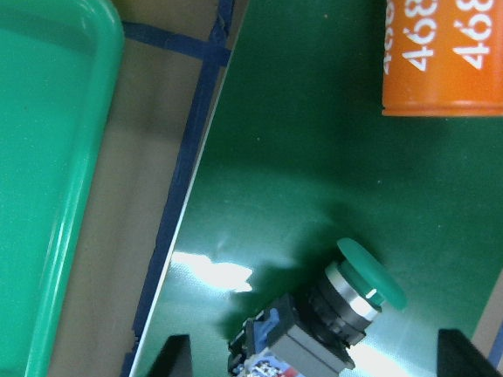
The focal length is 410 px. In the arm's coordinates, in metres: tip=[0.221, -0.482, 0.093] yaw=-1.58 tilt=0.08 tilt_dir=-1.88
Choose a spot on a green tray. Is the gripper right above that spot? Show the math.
Green tray: pixel (61, 30)
Where the gripper would land: (311, 340)
Offset right in the picture: about -0.120 m
Offset up in the picture: about 0.140 m
Picture right, in the arm's axes = (cos(yaw), sin(yaw)) = (cos(-1.58), sin(-1.58)) = (-0.009, -1.000)
Picture up, in the arm's axes = (-sin(yaw), cos(yaw)) = (1.000, -0.009)
Move = offset right * picture right + offset up * picture up = -0.120 * (-0.009, -1.000) + 0.140 * (1.000, -0.009) = (0.141, 0.119) m
New position = tip + move = (0.221, -0.482) + (0.141, 0.119) = (0.362, -0.363) m
Distance to move = sqrt(0.141^2 + 0.119^2) = 0.185 m
Lined up (within 0.02 m)? 0.185 >= 0.02, so no
